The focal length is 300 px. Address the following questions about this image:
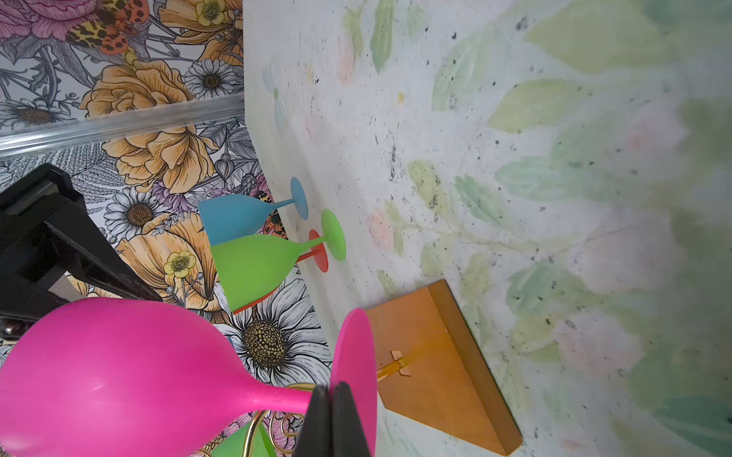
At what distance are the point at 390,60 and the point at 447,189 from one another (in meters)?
0.103

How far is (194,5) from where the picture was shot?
536mm

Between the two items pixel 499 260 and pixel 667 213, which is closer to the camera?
pixel 667 213

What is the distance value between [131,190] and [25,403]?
714 millimetres

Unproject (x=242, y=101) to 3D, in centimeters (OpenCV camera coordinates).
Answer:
(-33.6, -32.1, 77.7)

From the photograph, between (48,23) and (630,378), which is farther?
(48,23)

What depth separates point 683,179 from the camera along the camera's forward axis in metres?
0.124

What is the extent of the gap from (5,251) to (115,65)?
613 millimetres

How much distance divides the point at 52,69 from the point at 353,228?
646 mm

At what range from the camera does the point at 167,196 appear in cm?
66.2

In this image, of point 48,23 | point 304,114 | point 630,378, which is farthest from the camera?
point 48,23

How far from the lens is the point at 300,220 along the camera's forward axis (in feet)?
1.885

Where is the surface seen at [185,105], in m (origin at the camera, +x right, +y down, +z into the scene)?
(-0.458, -0.291, 0.711)

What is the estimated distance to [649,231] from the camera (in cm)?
13.7

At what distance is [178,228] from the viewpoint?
649mm

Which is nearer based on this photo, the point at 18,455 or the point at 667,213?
the point at 18,455

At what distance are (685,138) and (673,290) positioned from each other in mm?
56

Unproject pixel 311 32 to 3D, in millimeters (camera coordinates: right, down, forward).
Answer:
(-62, -201, 326)

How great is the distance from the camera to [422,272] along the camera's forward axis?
0.905 feet

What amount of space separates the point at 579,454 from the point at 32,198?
357 millimetres

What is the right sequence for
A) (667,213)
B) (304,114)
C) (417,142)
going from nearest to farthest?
(667,213) < (417,142) < (304,114)

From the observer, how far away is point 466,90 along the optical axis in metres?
0.187

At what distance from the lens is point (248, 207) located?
0.465 metres
